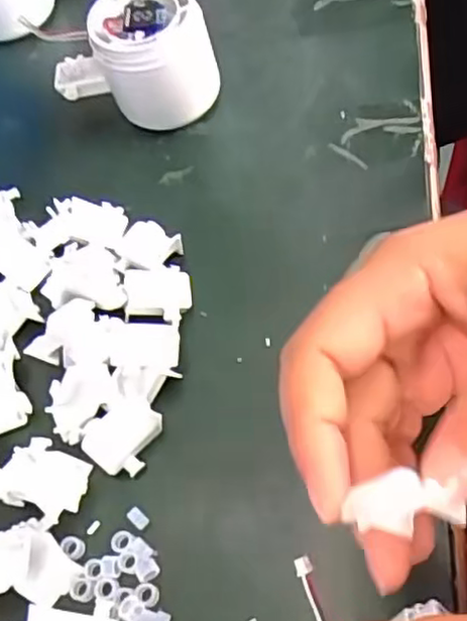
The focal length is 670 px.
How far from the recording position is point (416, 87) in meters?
0.361

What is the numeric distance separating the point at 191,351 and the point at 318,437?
140 millimetres

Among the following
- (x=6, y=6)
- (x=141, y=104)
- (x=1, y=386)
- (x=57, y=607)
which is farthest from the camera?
(x=6, y=6)

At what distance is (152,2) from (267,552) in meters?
0.277

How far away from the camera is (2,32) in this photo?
45.9 centimetres

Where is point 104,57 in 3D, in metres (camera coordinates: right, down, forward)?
(-0.061, -0.121, 0.355)

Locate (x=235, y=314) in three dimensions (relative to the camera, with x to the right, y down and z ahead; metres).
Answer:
(0.002, 0.003, 0.315)

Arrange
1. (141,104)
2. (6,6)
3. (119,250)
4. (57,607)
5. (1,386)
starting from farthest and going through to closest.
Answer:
1. (6,6)
2. (141,104)
3. (119,250)
4. (1,386)
5. (57,607)

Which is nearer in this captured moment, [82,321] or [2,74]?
[82,321]

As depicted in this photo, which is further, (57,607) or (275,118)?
(275,118)

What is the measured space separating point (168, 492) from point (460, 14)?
2.341 feet

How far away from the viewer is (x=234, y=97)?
39.1 centimetres

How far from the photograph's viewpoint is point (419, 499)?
161mm

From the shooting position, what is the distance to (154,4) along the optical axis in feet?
1.194

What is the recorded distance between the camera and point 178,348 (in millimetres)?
305

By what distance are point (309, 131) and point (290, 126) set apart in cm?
1.3

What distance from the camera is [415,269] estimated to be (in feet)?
0.615

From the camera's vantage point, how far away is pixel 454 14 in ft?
2.594

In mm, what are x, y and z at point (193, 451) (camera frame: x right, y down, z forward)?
(-17, 61, 286)

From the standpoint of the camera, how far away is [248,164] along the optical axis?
1.186 feet

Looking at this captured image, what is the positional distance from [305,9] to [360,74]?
0.072 m

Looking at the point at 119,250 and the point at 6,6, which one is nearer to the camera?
the point at 119,250

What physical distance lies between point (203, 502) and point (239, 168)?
6.93 inches
